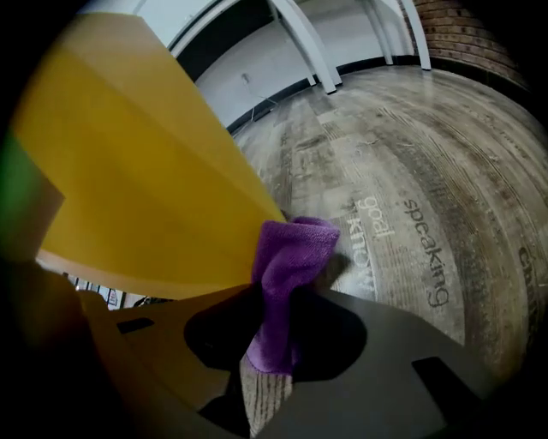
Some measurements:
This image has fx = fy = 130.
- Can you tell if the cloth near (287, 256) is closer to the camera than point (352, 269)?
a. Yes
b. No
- a
